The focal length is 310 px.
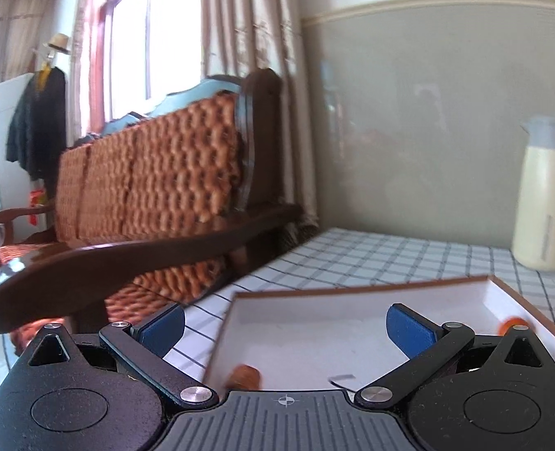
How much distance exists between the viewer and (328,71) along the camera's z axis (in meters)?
0.697

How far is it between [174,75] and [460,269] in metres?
1.294

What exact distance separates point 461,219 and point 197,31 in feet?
3.058

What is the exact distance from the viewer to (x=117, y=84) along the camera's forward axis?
1.552m

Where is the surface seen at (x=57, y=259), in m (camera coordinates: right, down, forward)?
(-0.261, 0.039, 0.295)

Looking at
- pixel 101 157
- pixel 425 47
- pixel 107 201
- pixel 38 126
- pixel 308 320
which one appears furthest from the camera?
pixel 38 126

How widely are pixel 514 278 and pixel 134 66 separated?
1.810 meters

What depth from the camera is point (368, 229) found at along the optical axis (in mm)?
732

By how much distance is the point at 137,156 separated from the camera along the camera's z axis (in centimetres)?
93.8

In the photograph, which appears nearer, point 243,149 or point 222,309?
point 222,309

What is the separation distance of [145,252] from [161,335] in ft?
1.064

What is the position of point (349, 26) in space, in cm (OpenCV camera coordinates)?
(17.6, -49.6, 63.0)

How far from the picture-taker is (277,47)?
2.258ft

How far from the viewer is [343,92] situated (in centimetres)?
68.9

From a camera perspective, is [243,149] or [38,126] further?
[38,126]

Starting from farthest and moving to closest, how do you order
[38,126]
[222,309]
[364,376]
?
[38,126] → [222,309] → [364,376]

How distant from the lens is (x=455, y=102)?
0.540 metres

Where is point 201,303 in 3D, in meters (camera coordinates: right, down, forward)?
(-0.108, 0.111, 0.417)

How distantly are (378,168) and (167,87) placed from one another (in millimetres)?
1053

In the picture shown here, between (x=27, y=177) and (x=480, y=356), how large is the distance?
8.492 ft

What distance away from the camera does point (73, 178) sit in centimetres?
134.1

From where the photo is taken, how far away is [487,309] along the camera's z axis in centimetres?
32.0
